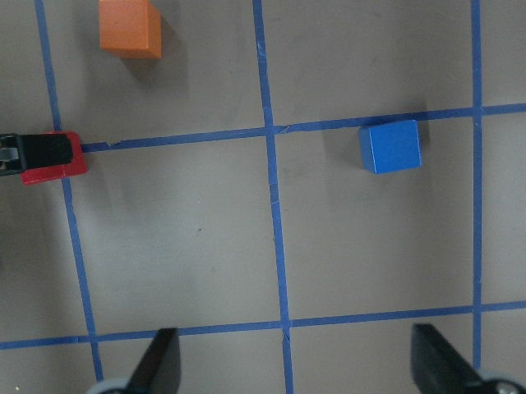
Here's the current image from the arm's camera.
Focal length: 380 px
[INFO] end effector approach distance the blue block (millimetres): 239
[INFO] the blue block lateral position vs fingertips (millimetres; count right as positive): 116
